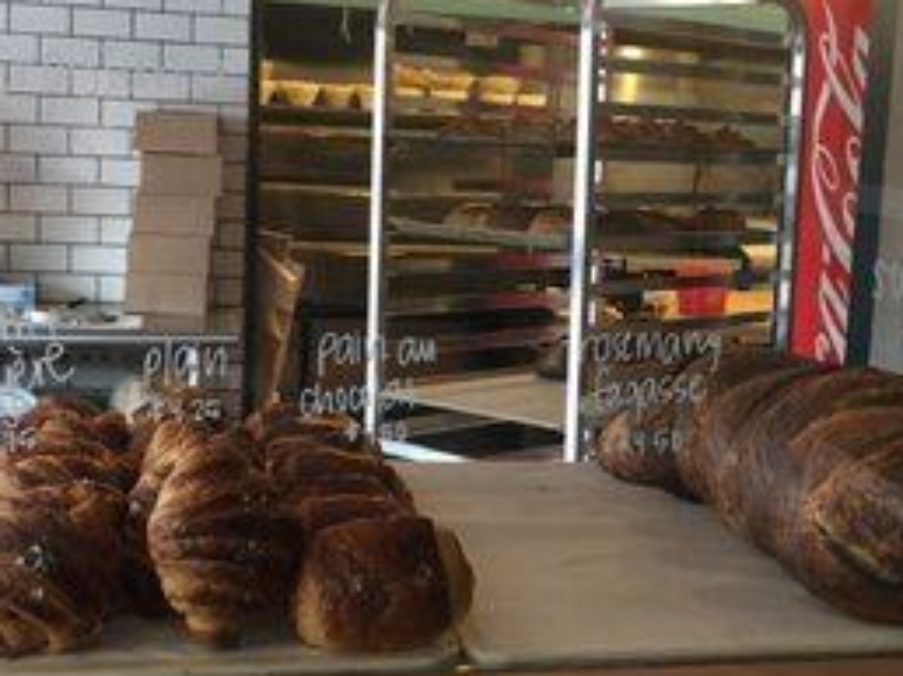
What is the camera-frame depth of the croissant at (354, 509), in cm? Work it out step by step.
Opposite edges: (300, 524), (411, 498)
Actual size parallel to the image plane ≈ 7.2 cm
Apparent size = √((411 − 300)² + (524 − 498)²) = 114 px
Focal length ≈ 1570 px
Depth = focal length × actual size ÷ apparent size = 1570 × 7.2 ÷ 114 = 99.2 cm
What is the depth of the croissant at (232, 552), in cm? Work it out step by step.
Opposite edges: (222, 433), (222, 646)
Actual size parallel to the image plane ≈ 12.4 cm
Apparent size = 646 − 433 = 213 px
Depth = focal length × actual size ÷ apparent size = 1570 × 12.4 ÷ 213 = 91.4 cm
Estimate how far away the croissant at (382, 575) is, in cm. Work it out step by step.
Opposite edges: (295, 586), (472, 585)
Actual size parallel to the image plane ≈ 10.5 cm
Apparent size = √((472 − 295)² + (586 − 585)²) = 177 px
Depth = focal length × actual size ÷ apparent size = 1570 × 10.5 ÷ 177 = 93.1 cm
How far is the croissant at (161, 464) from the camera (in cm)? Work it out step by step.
Opposite edges: (210, 420), (132, 515)
Actual size parallel to the image plane ≈ 7.8 cm
Apparent size = √((210 − 132)² + (515 − 420)²) = 123 px
Depth = focal length × actual size ÷ apparent size = 1570 × 7.8 ÷ 123 = 99.6 cm
